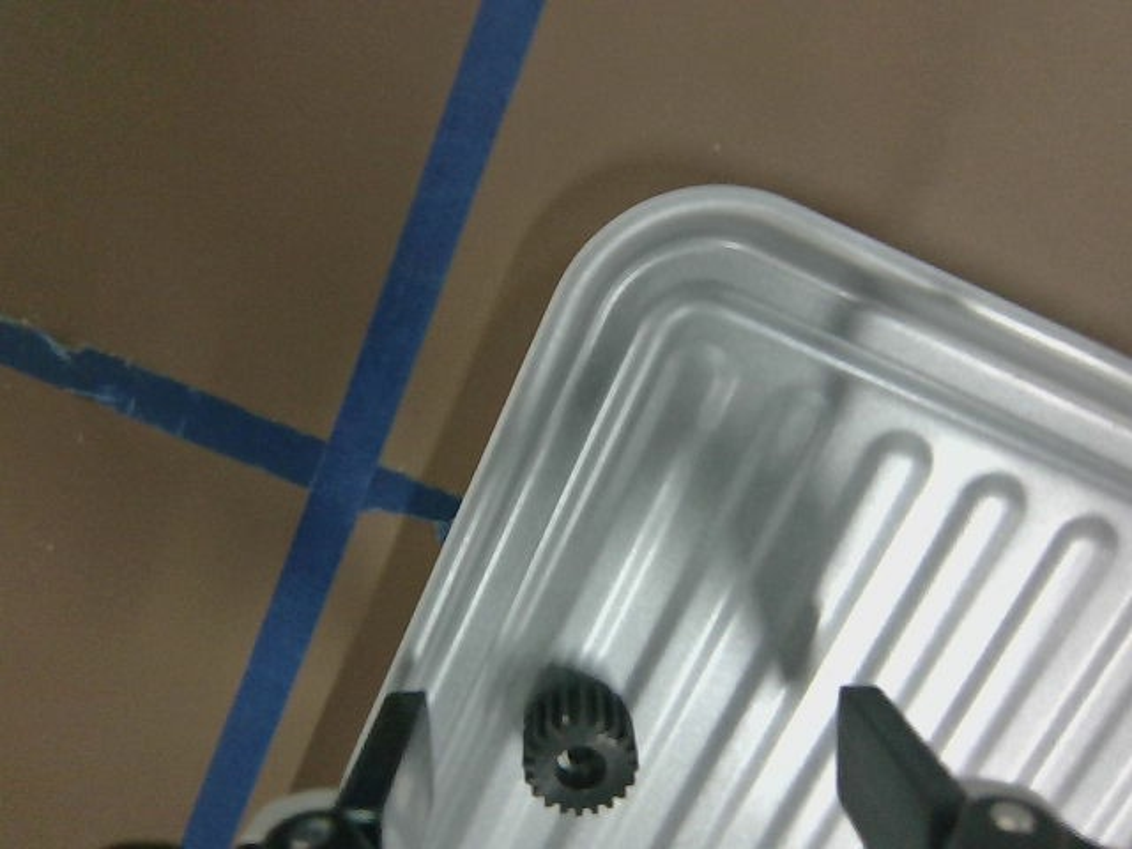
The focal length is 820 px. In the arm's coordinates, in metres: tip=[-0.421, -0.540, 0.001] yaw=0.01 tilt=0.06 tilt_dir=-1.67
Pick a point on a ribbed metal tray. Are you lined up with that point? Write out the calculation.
Ribbed metal tray: at (791, 467)
Going straight down, the gripper lands at: (631, 726)
Error right in the picture ≈ 0.030 m
Error up in the picture ≈ 0.052 m
Picture right, in the arm's axes = (cos(yaw), sin(yaw)) = (cos(0.01), sin(0.01)) = (1.000, 0.010)
Picture up, in the arm's axes = (-sin(yaw), cos(yaw)) = (-0.010, 1.000)
Move = error right × picture right + error up × picture up = 0.030 × (1.000, 0.010) + 0.052 × (-0.010, 1.000) = (0.029, 0.052) m
Goal = tip + move = (-0.421, -0.540) + (0.029, 0.052) = (-0.392, -0.488) m
Distance to move = √(0.029² + 0.052²) = 0.060 m
Lined up (within 0.02 m)? 0.060 ≥ 0.02, so no
